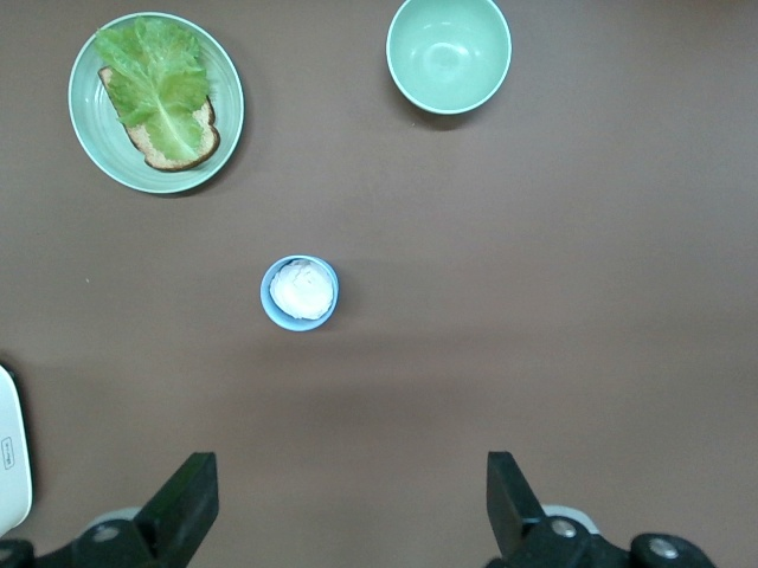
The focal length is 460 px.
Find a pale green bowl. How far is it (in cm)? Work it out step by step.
Location: (448, 46)
Opposite edges: (387, 57), (509, 57)
Apparent span = 509 − 387 = 122 px
Real span ≈ 13.4 cm
Distance from the camera = focal length × real span / apparent span = 460 × 13.4 / 122 = 50.5 cm
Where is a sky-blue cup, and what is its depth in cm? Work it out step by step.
Location: (280, 318)
Opposite edges: (299, 255), (299, 330)
Apparent span = 330 − 255 = 75 px
Real span ≈ 8.7 cm
Distance from the camera = focal length × real span / apparent span = 460 × 8.7 / 75 = 53.4 cm
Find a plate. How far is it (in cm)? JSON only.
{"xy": [103, 139], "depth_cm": 53.9}
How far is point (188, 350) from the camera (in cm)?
58.5
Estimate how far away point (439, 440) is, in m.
0.604
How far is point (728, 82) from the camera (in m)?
0.547
